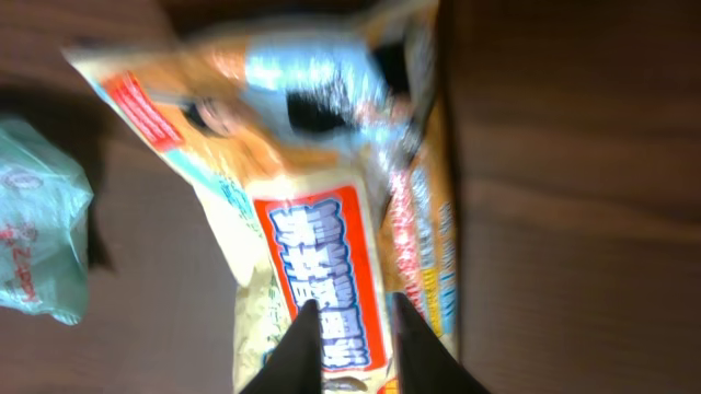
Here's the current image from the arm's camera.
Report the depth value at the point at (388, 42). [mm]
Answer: 116 mm
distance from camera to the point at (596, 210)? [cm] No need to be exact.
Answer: 16 cm
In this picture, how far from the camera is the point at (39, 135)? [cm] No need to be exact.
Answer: 17 cm
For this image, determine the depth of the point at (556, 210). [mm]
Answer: 158 mm
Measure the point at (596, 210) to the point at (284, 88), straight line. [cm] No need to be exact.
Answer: 14 cm
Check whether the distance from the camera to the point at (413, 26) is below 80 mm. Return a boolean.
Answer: false
